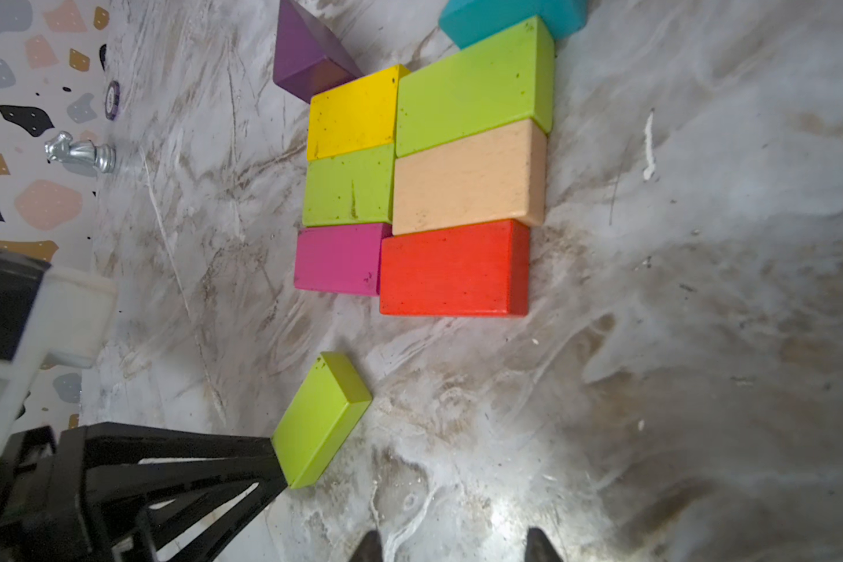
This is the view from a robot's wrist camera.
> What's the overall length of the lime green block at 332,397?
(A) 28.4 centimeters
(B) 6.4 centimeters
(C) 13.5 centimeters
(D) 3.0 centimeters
(B) 6.4 centimeters
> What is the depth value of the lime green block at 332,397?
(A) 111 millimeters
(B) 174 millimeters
(B) 174 millimeters
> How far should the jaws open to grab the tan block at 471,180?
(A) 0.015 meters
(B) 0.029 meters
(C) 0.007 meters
(B) 0.029 meters
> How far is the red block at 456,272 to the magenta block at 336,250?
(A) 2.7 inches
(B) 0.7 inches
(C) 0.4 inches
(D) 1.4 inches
(A) 2.7 inches
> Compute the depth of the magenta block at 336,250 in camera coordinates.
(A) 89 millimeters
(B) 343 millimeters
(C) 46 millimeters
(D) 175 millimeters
(D) 175 millimeters
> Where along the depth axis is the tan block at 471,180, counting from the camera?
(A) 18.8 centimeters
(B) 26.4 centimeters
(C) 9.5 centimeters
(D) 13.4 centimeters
(D) 13.4 centimeters
